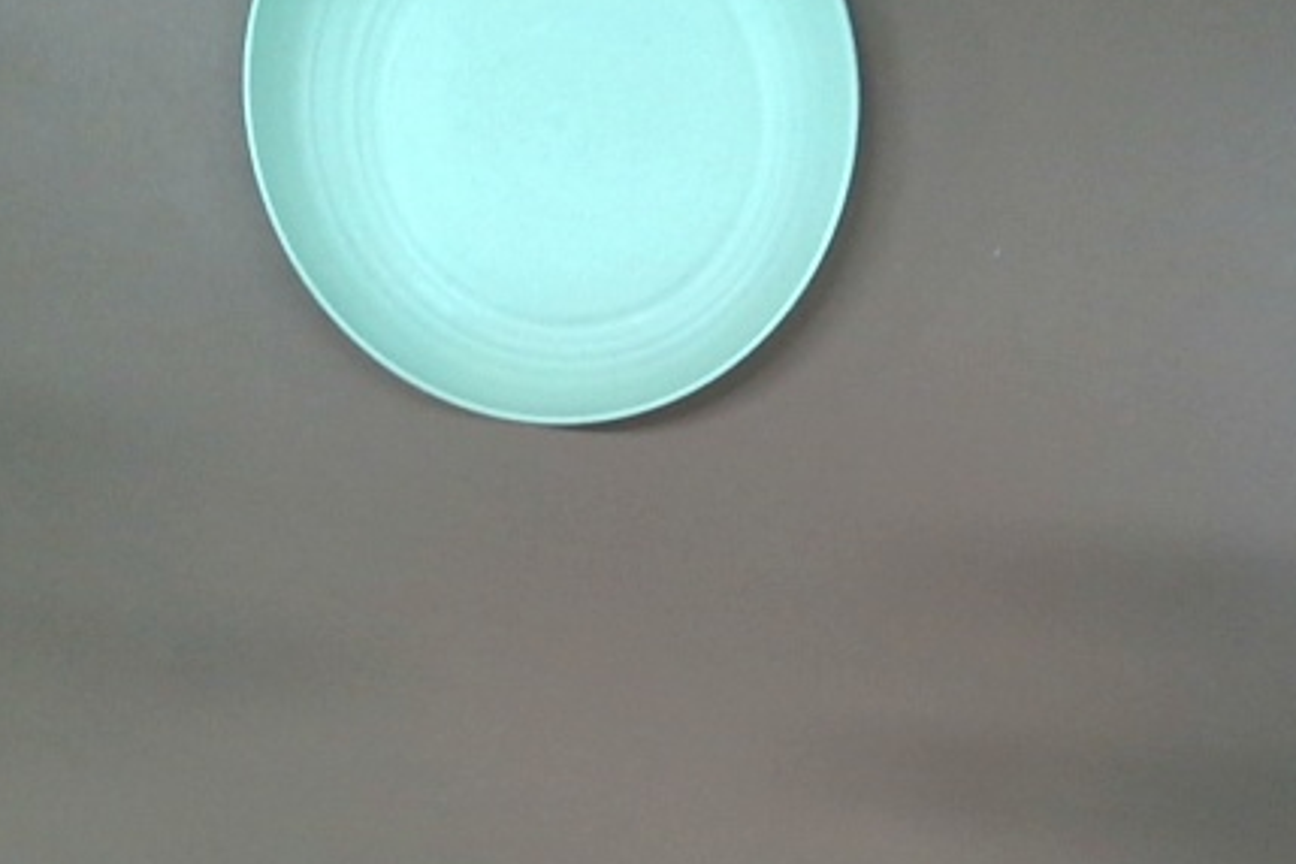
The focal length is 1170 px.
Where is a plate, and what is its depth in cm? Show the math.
Position in the image: (551, 92)
Endpoints: (249, 143), (856, 143)
Apparent size = 856 - 249 = 607 px
Actual size ≈ 23.0 cm
Depth = focal length * actual size / apparent size = 1170 * 23.0 / 607 = 44.3 cm
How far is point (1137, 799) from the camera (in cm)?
50.9
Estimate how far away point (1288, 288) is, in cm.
45.1
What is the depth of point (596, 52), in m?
0.441
